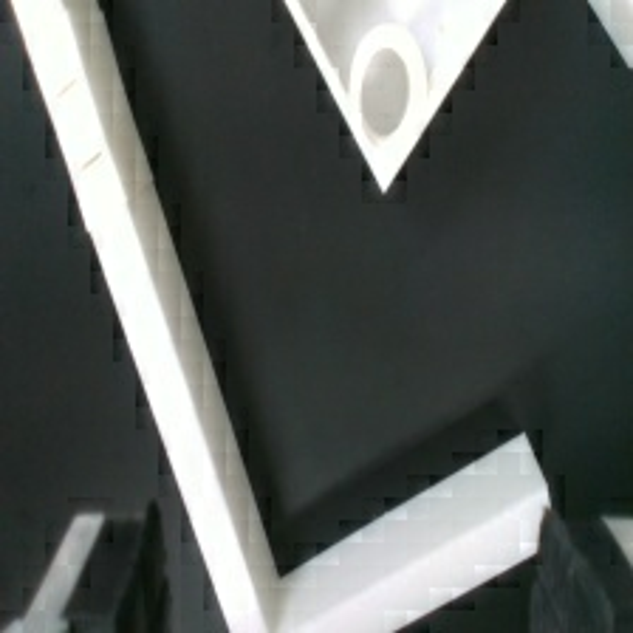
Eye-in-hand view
What's the depth of the surface at (x=408, y=165) in this frame?
Answer:
22.4 centimetres from the camera.
what depth is the surface at (x=125, y=382) at
Answer:
Approximately 25.3 centimetres.
Along the viewing direction, how far away is the surface at (x=292, y=284)?
Answer:
The camera is 23.9 centimetres from the surface at (x=292, y=284).
From this vantage point, how far off is the surface at (x=600, y=368)?
Answer:
The surface at (x=600, y=368) sits about 24.1 centimetres away.
Camera distance of the surface at (x=555, y=241)?
Answer:
Estimated at 22.9 centimetres.
The surface at (x=428, y=343) and the surface at (x=408, y=165): distance?
Answer:
They're about 5.6 centimetres apart.
What's the camera's distance to the surface at (x=430, y=238)?
Answer:
Approximately 23.1 centimetres.
depth from camera for the surface at (x=428, y=343)
Answer:
Depth: 24.2 centimetres.
